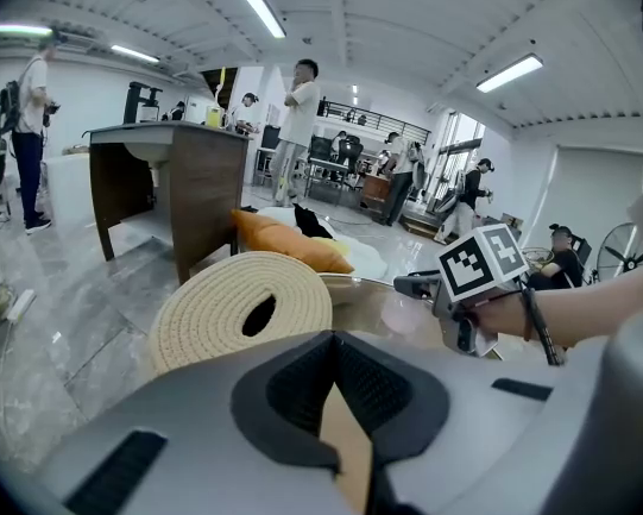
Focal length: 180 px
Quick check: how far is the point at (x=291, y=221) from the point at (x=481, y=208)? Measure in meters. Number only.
4.091

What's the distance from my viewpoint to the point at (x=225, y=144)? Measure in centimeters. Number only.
62.1

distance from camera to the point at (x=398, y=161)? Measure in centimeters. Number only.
246.7

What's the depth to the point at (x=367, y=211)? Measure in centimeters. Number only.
334.0

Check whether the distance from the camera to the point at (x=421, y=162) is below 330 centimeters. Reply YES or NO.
YES.

